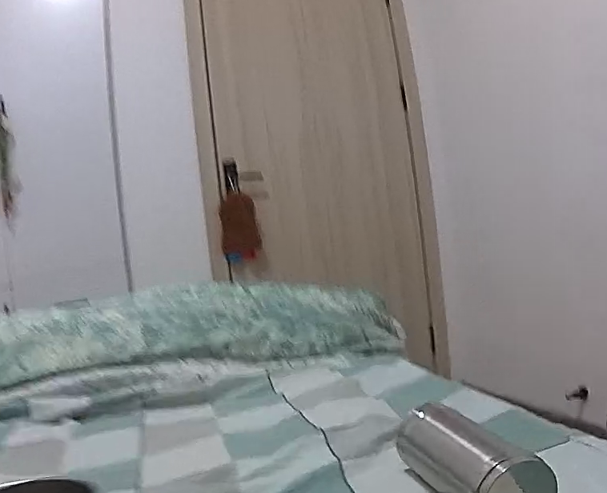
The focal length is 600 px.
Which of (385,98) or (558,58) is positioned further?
(385,98)

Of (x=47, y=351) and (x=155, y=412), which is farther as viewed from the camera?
(x=47, y=351)

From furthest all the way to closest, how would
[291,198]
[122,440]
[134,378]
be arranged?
[291,198] > [134,378] > [122,440]

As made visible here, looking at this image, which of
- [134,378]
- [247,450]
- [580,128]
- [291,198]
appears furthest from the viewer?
[291,198]

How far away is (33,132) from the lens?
80.36 inches

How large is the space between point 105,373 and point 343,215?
5.184 feet

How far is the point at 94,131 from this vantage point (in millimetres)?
2108

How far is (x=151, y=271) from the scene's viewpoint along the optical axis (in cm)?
213.7

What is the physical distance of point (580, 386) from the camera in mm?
1751

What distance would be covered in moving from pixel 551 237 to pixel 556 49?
620mm

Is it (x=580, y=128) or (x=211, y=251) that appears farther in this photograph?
(x=211, y=251)

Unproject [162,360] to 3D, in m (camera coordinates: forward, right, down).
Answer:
(0.930, -0.228, 0.179)

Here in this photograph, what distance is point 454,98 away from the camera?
2.299m

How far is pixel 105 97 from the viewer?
2.126 metres

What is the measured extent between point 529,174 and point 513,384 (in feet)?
2.564

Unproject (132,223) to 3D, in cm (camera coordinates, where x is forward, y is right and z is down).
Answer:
(212.9, -62.0, -9.6)

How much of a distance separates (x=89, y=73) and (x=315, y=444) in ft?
6.379

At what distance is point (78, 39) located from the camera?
2.107 metres

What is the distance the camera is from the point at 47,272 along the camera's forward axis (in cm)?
202.4

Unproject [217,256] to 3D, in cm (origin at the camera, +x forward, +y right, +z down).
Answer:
(221.2, -31.8, 3.4)

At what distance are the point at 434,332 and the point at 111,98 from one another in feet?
5.229

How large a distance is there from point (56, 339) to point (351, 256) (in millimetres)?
1548

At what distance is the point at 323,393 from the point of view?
0.783 metres
